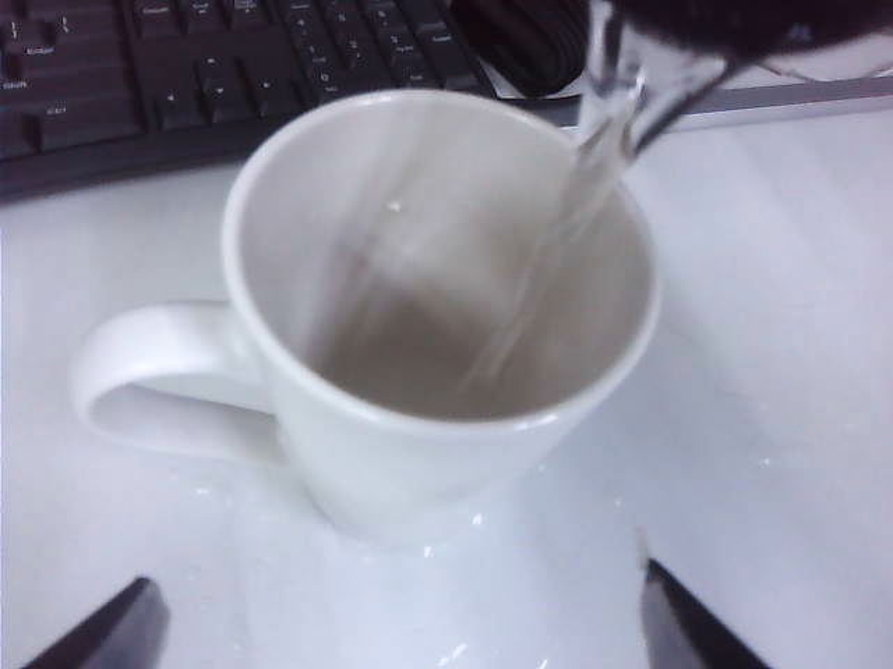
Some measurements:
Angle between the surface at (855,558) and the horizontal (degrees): 0
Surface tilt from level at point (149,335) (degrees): 11
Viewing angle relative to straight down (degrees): 31
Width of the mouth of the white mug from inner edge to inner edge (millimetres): 78
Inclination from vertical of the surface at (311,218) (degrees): 6
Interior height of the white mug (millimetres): 117
